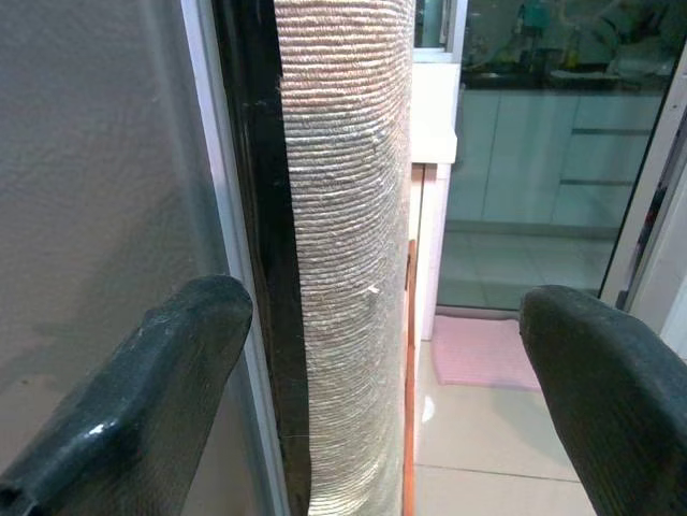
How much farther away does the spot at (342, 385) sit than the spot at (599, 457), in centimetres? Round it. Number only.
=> 6
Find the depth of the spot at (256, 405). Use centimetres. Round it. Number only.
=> 14
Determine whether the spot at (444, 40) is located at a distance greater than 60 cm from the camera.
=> yes
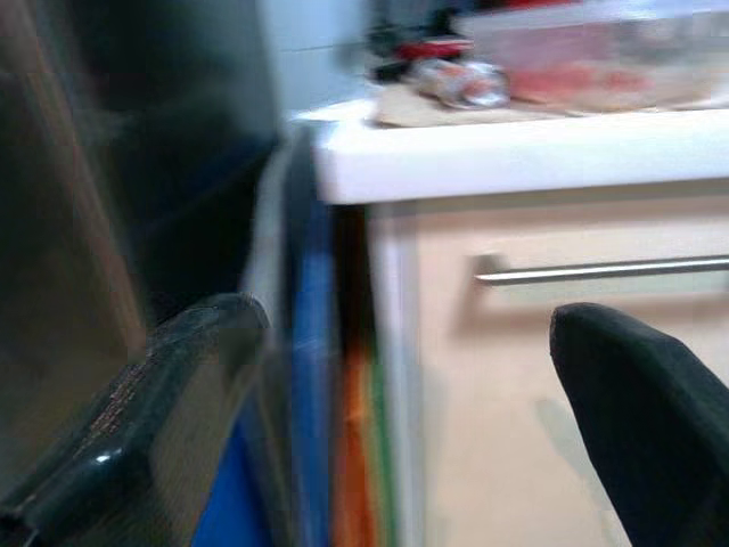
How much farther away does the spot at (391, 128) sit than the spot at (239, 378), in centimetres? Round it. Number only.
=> 20
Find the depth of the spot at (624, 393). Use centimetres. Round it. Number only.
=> 8
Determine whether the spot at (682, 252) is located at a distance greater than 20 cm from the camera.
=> yes
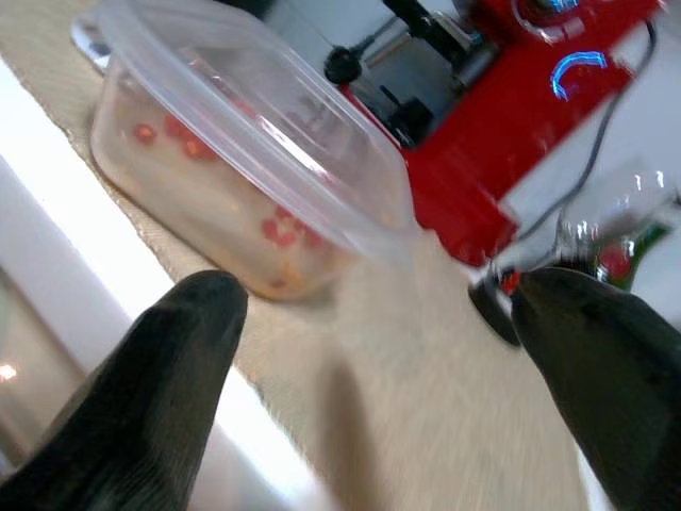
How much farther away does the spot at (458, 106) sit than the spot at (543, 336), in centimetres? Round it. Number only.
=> 34
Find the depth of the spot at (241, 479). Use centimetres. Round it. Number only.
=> 12
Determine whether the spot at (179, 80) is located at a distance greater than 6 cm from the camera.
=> yes
